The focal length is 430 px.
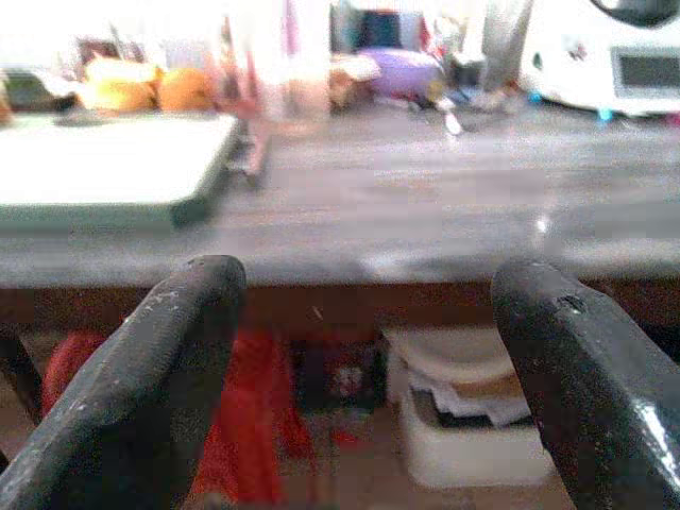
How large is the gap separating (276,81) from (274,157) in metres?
0.175

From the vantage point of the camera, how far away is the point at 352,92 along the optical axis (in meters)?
0.649

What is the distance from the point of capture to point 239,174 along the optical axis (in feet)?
1.220

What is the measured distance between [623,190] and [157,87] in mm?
552

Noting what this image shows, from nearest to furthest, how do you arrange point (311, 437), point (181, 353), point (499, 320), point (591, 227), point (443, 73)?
point (181, 353) < point (499, 320) < point (591, 227) < point (443, 73) < point (311, 437)

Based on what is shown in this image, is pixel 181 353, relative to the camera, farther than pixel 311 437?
No

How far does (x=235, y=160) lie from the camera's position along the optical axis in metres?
0.403

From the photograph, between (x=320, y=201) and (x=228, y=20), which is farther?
(x=228, y=20)

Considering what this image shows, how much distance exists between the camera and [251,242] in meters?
0.283

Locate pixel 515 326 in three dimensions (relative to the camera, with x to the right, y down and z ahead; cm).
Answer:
(3.5, 1.5, 8.8)

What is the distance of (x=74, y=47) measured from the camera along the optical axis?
2.272 ft

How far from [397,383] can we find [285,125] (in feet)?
1.679

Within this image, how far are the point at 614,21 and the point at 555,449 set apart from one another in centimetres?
77.8

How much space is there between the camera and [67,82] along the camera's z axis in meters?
0.576

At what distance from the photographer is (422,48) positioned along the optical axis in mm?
792

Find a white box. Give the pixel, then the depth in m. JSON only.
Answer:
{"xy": [468, 426], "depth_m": 0.777}

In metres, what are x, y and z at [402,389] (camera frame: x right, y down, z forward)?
(0.104, 0.249, 0.793)

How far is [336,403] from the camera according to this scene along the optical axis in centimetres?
97.0
